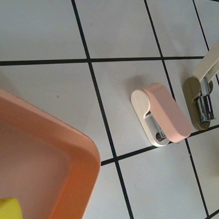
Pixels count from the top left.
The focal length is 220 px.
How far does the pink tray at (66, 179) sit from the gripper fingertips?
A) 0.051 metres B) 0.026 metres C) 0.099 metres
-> C) 0.099 metres
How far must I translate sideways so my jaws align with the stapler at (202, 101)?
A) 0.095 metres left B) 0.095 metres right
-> B) 0.095 metres right
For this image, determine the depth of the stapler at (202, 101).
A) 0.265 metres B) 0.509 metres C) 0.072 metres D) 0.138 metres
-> A) 0.265 metres
